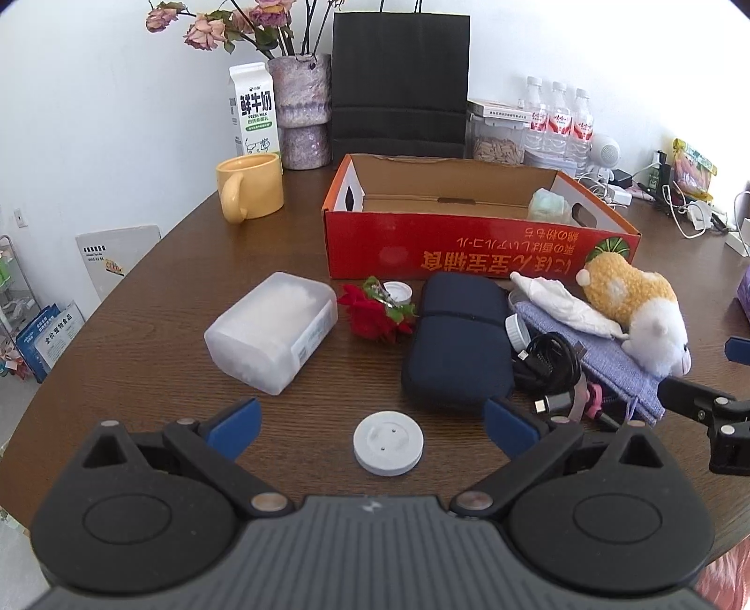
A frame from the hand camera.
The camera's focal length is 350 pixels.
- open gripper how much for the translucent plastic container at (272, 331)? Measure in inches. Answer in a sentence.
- The true width of the translucent plastic container at (272, 331) is 3.6 inches.
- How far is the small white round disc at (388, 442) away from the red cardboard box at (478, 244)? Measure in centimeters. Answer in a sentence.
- Between the small white round disc at (388, 442) and the red cardboard box at (478, 244), the distance is 19.6 centimeters.
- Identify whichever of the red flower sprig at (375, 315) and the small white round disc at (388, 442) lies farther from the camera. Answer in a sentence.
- Seen from the camera, of the red flower sprig at (375, 315) and the small white round disc at (388, 442) the further one is the red flower sprig.
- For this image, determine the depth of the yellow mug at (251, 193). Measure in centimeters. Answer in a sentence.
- From the lens, the yellow mug at (251, 193) is about 43.9 centimeters away.
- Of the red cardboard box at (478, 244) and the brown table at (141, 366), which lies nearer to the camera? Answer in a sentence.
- Of the two, the red cardboard box at (478, 244) and the brown table at (141, 366), the one nearest the camera is the brown table.
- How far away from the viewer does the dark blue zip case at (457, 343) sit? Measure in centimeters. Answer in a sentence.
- The depth of the dark blue zip case at (457, 343) is 22.5 centimeters.
